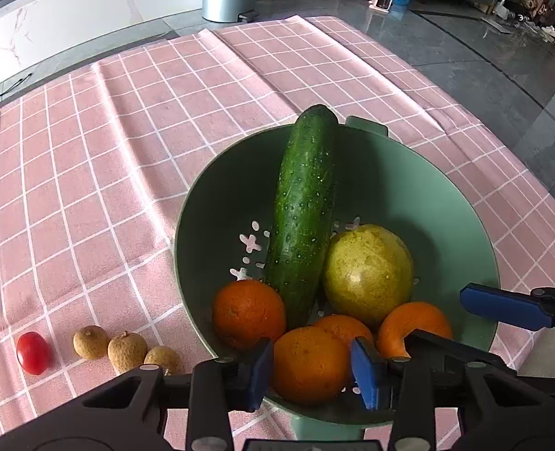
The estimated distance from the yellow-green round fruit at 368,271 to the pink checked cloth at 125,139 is 26.6 cm.
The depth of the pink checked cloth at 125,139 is 31.8 cm.
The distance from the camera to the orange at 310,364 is 16.0 cm.
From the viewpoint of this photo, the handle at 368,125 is 24.3 cm away.
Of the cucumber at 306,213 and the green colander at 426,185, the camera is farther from the green colander.
